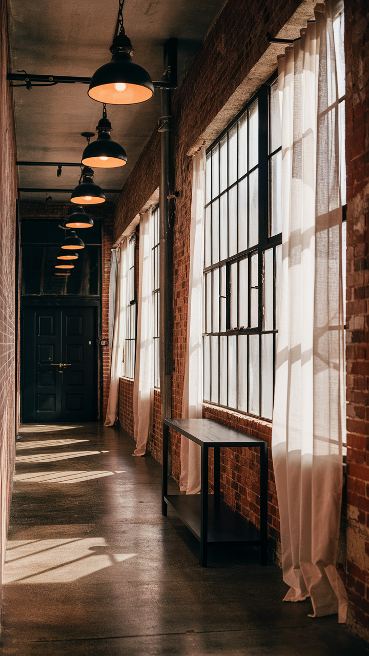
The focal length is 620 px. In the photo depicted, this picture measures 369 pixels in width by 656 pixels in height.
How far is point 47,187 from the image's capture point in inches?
434

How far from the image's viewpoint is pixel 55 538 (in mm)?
4391

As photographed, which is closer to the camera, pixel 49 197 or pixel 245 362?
pixel 245 362

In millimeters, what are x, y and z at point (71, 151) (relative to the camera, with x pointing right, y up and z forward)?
(-1639, 2554, 8945)

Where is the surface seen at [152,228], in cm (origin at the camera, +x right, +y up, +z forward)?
(-45, 141, 874)

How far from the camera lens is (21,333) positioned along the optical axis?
1192cm

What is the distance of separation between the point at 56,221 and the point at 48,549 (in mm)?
8870

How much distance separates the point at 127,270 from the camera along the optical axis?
1074 cm

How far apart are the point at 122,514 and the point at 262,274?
230cm

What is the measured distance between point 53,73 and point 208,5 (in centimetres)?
205

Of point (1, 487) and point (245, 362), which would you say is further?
point (245, 362)

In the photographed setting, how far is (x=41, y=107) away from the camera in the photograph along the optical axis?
7.11m

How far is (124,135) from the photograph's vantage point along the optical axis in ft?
26.8

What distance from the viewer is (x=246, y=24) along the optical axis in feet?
14.0

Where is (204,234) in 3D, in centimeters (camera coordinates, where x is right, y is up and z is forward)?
(19, 87, 577)

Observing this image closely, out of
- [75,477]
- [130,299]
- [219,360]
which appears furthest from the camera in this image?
[130,299]

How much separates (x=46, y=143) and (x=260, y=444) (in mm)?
6242

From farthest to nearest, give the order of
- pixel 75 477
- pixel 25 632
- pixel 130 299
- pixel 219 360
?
pixel 130 299
pixel 75 477
pixel 219 360
pixel 25 632

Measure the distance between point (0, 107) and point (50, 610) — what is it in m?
2.99

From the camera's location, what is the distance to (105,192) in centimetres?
1118

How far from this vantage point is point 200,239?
17.9 ft

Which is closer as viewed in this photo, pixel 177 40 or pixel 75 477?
pixel 177 40

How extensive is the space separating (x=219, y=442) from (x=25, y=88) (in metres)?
4.71
